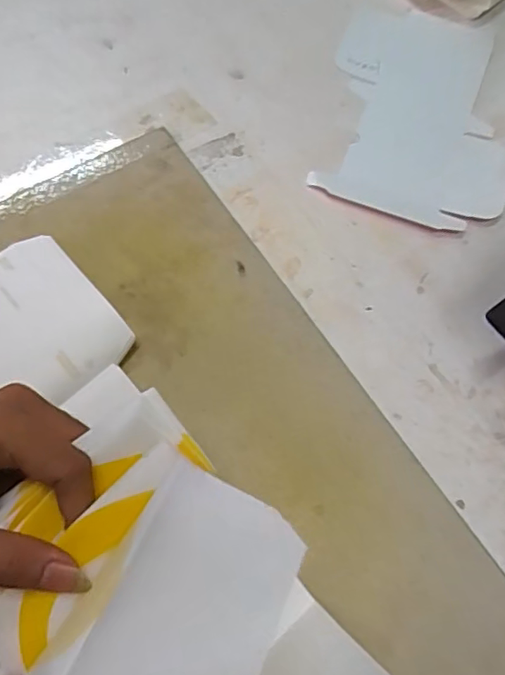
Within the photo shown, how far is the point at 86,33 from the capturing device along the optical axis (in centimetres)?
44.7

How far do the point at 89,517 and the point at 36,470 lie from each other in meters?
0.03

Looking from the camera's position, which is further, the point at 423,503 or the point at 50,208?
the point at 50,208

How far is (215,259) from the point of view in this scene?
14.68 inches

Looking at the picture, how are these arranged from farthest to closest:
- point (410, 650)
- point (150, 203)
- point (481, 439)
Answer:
point (150, 203)
point (481, 439)
point (410, 650)

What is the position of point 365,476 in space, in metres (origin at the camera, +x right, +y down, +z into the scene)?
(0.066, 0.081, 0.330)

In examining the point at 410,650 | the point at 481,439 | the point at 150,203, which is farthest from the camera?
the point at 150,203

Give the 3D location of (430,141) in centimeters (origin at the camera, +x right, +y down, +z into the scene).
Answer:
(13.3, -14.6, 42.2)

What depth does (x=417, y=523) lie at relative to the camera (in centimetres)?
31.9

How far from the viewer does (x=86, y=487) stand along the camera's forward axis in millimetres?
246

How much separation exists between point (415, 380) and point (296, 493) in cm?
10.4

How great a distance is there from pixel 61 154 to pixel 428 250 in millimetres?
272

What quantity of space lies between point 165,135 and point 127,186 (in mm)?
55

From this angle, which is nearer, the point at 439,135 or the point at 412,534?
the point at 412,534

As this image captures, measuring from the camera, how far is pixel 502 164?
1.368 feet

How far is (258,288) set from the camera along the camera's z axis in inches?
14.50

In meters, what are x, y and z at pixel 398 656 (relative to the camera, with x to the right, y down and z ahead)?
(0.075, 0.164, 0.295)

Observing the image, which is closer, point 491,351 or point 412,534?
point 412,534

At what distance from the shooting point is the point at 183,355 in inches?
13.82

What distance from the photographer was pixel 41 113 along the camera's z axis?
0.42 metres

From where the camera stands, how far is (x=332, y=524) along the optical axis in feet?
1.04

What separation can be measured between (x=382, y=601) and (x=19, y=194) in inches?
13.88

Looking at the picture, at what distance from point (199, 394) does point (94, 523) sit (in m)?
0.11
